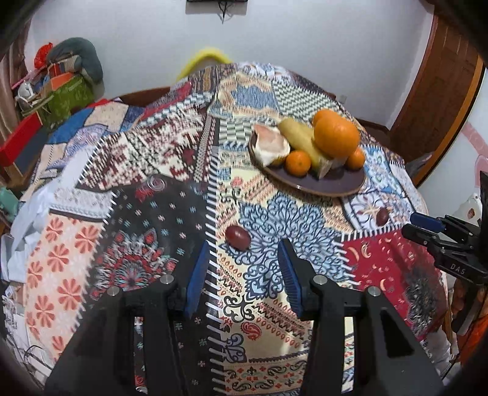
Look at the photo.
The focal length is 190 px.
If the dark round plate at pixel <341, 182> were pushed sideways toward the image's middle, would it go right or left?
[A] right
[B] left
B
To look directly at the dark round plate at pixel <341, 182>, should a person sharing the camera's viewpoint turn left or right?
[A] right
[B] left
A
